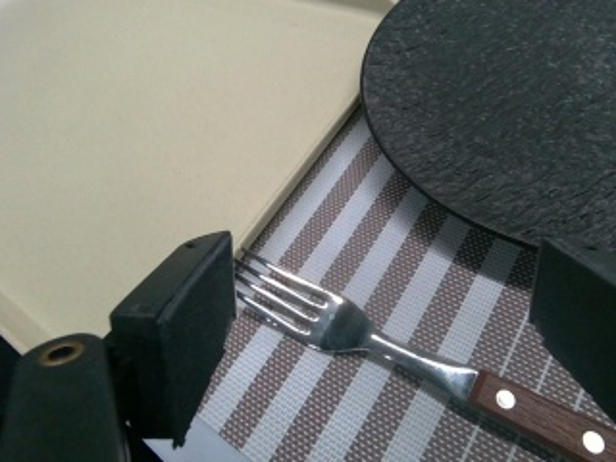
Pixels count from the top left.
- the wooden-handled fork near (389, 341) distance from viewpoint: 16.2 cm
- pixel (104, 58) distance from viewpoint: 31.1 cm
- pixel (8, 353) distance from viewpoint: 20.3 cm
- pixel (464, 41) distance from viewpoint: 21.9 cm
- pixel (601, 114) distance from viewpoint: 18.1 cm
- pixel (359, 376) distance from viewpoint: 16.1 cm
